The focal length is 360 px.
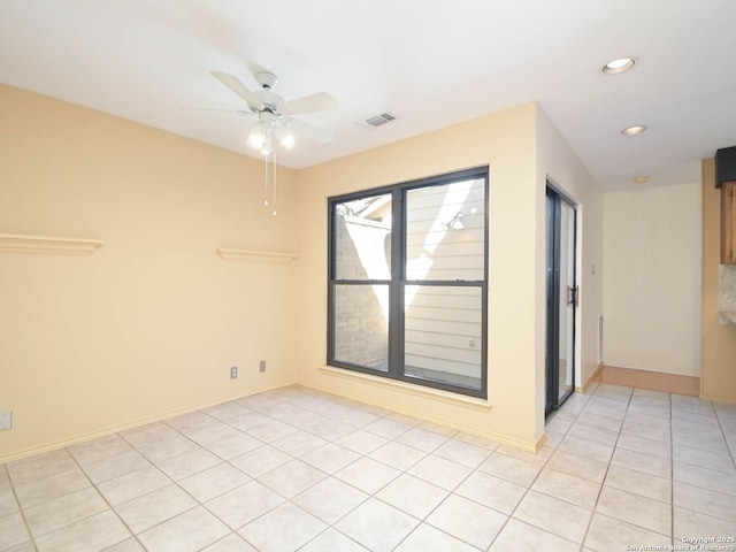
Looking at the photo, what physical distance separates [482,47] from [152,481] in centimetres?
331

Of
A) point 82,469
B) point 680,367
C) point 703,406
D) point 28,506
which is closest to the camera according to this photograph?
point 28,506

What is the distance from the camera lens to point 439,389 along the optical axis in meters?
3.24

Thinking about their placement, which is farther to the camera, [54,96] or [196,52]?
[54,96]

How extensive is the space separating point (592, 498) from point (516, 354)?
0.98 m

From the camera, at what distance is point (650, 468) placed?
2455 millimetres

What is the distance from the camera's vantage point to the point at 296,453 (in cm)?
265

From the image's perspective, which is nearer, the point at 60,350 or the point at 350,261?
the point at 60,350

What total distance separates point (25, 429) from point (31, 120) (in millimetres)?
2233

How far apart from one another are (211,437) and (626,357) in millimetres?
5541

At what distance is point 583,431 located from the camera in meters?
3.09

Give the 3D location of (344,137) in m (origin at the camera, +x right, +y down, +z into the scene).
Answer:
(-0.23, -1.33, 3.45)

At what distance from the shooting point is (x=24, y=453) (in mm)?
2561

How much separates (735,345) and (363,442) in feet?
13.3

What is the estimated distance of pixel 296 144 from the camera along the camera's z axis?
11.9ft

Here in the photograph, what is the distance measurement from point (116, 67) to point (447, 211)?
121 inches

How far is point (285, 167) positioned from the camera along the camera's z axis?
4406 millimetres

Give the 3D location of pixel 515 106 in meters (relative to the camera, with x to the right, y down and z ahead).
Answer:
(1.13, -1.30, 2.75)

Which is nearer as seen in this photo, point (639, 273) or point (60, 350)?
point (60, 350)

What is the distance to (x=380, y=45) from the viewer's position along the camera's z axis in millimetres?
2064

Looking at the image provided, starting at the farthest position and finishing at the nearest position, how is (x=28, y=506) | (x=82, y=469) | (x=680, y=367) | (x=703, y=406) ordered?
(x=680, y=367) → (x=703, y=406) → (x=82, y=469) → (x=28, y=506)

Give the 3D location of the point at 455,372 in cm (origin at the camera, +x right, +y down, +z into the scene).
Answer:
(101, 111, 414)

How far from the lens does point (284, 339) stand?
4352mm
